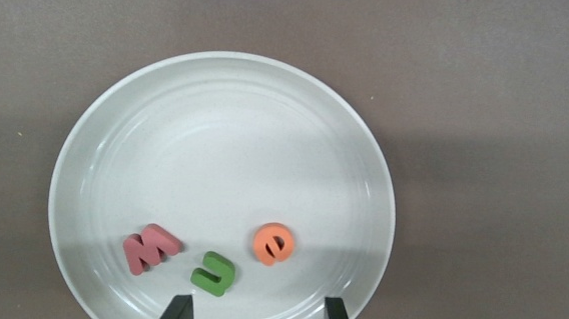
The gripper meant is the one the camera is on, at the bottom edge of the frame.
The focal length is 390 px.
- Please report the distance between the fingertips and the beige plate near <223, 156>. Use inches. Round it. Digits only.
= 4
